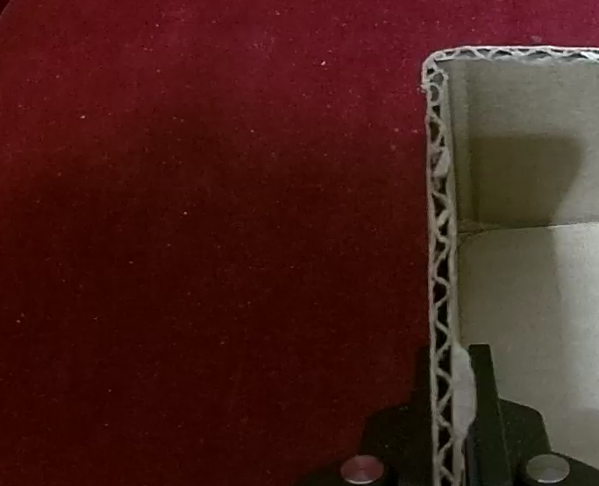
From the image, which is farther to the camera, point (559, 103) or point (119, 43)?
point (119, 43)

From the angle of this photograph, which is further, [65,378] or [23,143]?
[23,143]

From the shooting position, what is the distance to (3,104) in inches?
9.31

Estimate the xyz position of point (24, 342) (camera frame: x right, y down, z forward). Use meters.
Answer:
(-0.101, 0.035, 0.174)

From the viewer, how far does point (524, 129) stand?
0.099 metres

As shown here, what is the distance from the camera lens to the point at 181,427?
0.145m

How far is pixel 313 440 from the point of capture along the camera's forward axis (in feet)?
0.435

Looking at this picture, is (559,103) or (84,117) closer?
(559,103)

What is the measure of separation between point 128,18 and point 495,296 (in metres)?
0.201

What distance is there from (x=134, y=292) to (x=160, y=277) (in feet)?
0.035

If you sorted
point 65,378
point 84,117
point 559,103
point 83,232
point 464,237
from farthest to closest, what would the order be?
1. point 84,117
2. point 83,232
3. point 65,378
4. point 464,237
5. point 559,103

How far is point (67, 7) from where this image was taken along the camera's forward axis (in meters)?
0.255

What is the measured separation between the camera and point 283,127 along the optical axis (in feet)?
0.572

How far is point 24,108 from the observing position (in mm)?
228

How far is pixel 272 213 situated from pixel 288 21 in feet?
0.269

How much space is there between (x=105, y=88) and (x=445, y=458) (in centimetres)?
19.9

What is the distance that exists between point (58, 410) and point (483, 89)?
156 millimetres

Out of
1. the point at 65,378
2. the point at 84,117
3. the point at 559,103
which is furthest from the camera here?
the point at 84,117

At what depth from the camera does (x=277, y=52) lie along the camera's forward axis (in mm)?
190

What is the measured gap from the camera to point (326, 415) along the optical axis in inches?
5.28

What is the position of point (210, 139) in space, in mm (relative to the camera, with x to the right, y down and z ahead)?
(-31, -34, 182)

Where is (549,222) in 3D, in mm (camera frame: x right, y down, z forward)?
(65, -5, 132)

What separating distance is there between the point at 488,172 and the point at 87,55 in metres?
0.195
